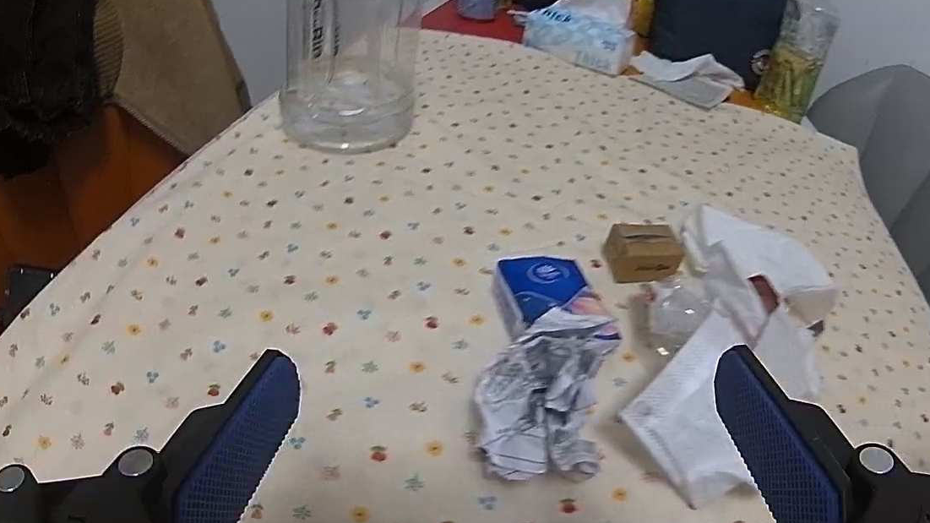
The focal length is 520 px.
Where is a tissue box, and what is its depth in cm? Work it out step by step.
Pixel: (530, 286)
Edge pixels: (496, 301), (585, 280)
Size in pixels = sqrt((585 - 496)^2 + (301 - 280)^2) = 91 px
Physical size ≈ 5.4 cm
Distance = focal length * physical size / size in pixels = 520 * 5.4 / 91 = 30.9 cm
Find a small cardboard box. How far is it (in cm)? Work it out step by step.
Pixel: (642, 251)
Edge pixels: (604, 253), (683, 253)
Size in pixels = 683 - 604 = 79 px
Physical size ≈ 5.5 cm
Distance = focal length * physical size / size in pixels = 520 * 5.5 / 79 = 36.2 cm
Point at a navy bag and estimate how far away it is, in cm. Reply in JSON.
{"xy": [717, 11], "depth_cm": 71.8}
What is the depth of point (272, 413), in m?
0.092
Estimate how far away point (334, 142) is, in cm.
40.6
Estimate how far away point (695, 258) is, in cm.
35.6
